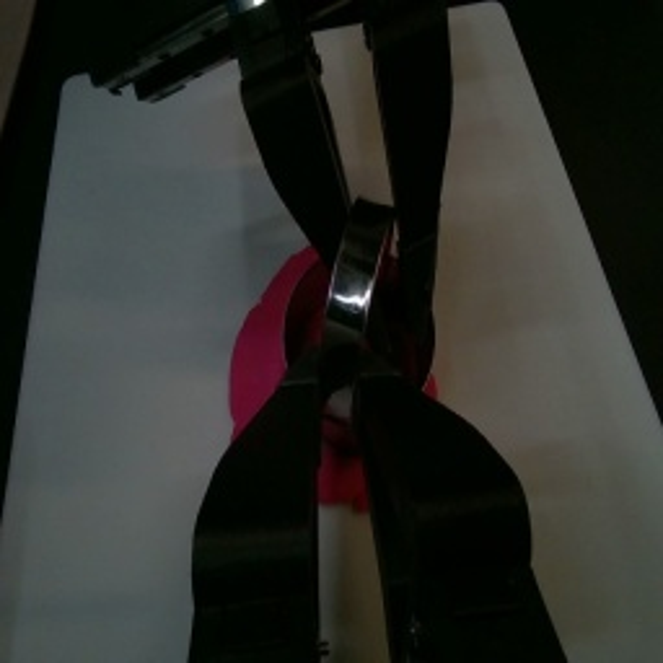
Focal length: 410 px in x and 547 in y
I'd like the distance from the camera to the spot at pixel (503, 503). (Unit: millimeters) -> 73 mm.
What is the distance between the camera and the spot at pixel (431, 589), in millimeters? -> 72 mm.
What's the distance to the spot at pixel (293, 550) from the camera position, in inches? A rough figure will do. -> 3 in.
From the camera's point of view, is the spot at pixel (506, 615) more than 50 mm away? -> Yes.
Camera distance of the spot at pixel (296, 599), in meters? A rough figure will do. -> 0.07 m.
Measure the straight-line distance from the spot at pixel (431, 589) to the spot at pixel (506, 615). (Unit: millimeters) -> 12 mm.
